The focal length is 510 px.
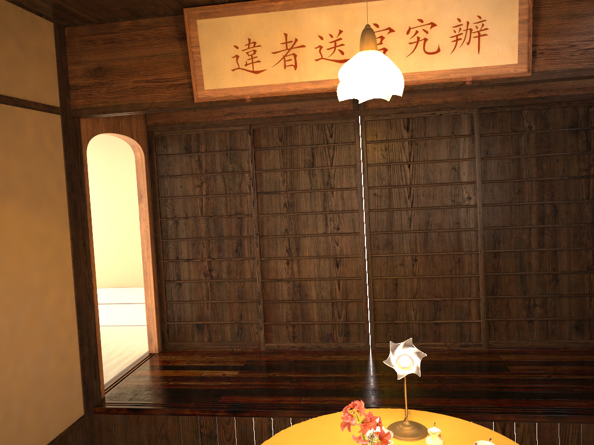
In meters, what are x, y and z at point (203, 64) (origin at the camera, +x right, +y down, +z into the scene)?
(-0.59, -0.90, 3.24)

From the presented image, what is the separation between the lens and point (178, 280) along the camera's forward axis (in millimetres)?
4695

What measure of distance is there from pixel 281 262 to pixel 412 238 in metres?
1.15

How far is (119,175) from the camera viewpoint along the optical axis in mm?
7771

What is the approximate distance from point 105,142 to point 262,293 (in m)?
4.49

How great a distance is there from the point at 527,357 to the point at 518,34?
8.22ft

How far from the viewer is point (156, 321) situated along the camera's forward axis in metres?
4.64

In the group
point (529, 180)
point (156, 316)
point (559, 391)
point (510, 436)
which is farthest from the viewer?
point (156, 316)

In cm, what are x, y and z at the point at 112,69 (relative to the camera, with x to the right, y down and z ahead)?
(-122, -91, 340)

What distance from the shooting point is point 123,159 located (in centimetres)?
774

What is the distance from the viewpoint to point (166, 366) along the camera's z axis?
4294 millimetres

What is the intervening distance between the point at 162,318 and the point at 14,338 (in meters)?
1.94

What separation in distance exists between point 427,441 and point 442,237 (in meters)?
2.22

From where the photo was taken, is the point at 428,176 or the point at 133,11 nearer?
the point at 133,11

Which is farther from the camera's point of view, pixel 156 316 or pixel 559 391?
pixel 156 316

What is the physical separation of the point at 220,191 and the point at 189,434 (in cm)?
202

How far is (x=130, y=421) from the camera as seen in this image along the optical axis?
11.6 feet

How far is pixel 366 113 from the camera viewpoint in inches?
169

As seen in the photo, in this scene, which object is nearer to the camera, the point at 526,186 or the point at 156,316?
the point at 526,186

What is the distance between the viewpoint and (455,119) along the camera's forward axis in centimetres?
421

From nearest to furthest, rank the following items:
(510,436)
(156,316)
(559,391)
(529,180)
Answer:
(510,436) → (559,391) → (529,180) → (156,316)

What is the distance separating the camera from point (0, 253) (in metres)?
2.77

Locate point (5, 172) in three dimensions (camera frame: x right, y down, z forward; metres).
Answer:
(-1.60, -0.19, 2.83)
